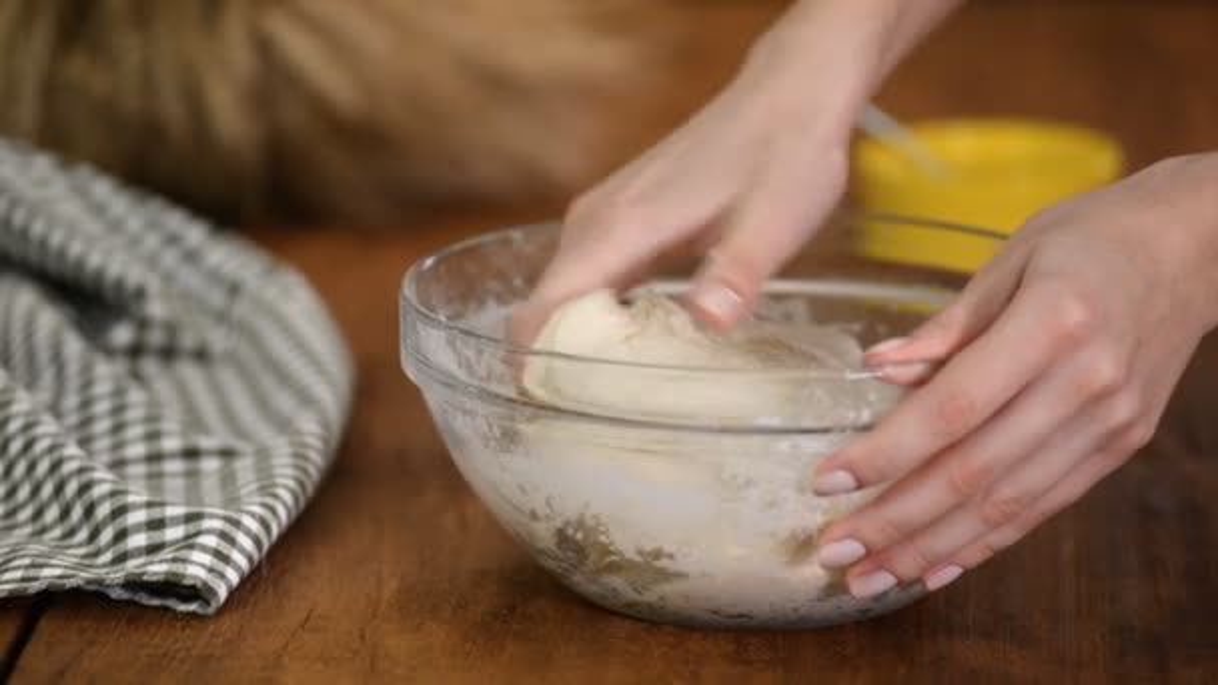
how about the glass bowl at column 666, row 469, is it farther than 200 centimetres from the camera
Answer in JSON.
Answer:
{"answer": false}
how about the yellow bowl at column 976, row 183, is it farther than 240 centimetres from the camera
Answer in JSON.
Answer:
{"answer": false}
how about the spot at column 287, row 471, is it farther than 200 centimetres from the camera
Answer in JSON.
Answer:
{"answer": false}
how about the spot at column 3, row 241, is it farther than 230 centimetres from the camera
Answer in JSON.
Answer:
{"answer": false}
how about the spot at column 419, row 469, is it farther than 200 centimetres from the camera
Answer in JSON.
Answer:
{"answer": false}
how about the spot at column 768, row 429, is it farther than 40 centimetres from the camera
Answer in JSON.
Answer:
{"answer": true}
